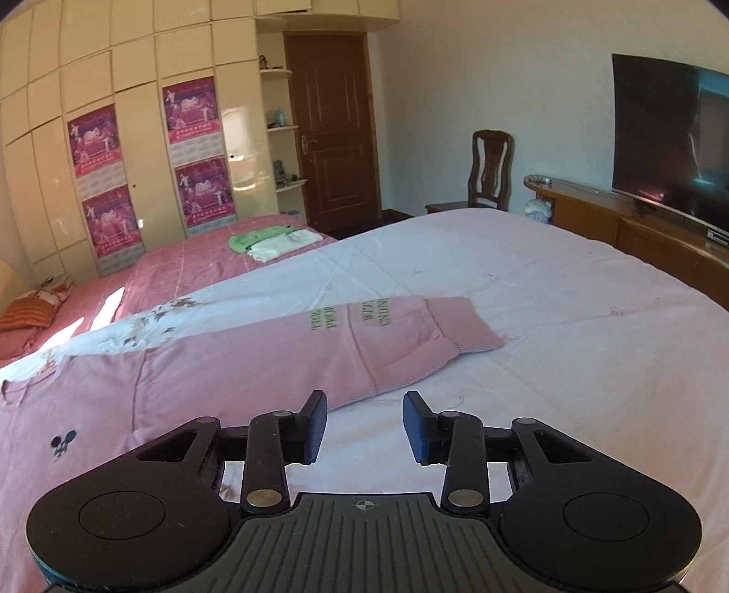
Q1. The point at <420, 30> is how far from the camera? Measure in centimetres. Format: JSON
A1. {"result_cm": 217}

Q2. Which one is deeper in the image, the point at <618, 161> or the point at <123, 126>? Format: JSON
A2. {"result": "point at <123, 126>"}

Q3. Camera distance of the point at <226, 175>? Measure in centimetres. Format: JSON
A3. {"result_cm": 223}

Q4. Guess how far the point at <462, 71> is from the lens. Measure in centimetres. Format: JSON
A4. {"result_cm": 204}

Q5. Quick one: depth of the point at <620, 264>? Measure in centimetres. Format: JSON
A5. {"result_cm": 41}

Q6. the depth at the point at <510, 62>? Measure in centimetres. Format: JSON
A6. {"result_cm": 167}

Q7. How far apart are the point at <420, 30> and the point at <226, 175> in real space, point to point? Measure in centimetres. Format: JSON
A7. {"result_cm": 196}

